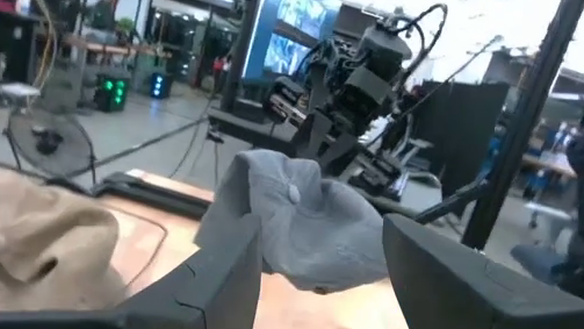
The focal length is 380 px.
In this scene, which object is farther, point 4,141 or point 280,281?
point 4,141

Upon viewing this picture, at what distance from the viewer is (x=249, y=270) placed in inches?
3.41

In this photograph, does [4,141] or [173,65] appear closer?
[4,141]

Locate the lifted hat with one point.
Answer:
(298, 220)

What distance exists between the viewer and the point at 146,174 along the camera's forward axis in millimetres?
899

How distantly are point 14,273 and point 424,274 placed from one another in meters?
0.37

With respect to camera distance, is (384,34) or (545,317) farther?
(384,34)

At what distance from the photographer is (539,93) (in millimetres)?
678

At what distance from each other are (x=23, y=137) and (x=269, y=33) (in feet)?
6.67

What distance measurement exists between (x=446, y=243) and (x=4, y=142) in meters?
3.71

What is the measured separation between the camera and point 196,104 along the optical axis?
226.39 inches

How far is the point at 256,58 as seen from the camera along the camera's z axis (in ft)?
3.80

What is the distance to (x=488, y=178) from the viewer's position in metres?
0.73

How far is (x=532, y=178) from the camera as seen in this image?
4.80 meters

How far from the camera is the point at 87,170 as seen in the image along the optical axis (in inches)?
101.03

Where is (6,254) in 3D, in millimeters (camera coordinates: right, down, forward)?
(-247, 77, 317)

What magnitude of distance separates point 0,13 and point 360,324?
4.62 meters

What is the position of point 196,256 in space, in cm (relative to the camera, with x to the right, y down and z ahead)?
(-2.0, 1.9, 7.8)
